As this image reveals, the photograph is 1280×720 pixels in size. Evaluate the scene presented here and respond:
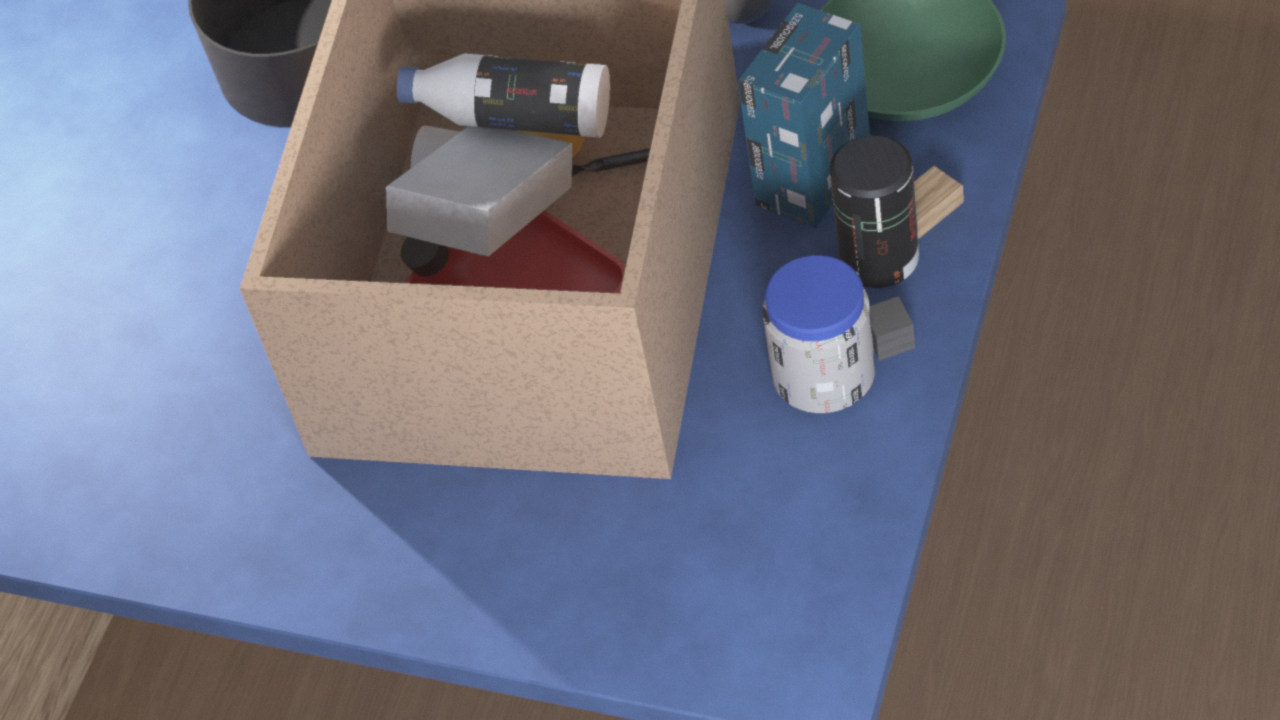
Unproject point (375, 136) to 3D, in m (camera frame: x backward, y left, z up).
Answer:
(-2.144, 0.224, 0.190)

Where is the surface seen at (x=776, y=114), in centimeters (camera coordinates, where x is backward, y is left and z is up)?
(-203.6, -11.0, 19.8)

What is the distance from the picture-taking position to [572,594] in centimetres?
194.3

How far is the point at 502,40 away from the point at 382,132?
0.134m

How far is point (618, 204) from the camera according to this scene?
85.41 inches

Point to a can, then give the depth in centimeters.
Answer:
(875, 209), 199.9 centimeters

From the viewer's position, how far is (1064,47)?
326.7 centimetres

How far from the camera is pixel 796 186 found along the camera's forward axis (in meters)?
2.098

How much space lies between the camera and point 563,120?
2.056 metres

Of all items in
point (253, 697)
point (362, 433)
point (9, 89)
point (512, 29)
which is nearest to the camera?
point (362, 433)

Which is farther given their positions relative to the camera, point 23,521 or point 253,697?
point 253,697

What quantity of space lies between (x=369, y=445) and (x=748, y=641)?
35.5 centimetres

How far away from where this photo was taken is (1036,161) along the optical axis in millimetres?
3158

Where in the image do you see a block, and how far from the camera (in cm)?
[891,328], 201.7 cm

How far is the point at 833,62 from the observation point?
6.667 ft

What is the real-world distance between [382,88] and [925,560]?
38.42 inches

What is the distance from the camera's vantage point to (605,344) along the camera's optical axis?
186.3 cm

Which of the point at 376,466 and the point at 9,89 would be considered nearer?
the point at 376,466

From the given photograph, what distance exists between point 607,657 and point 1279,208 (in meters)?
1.465
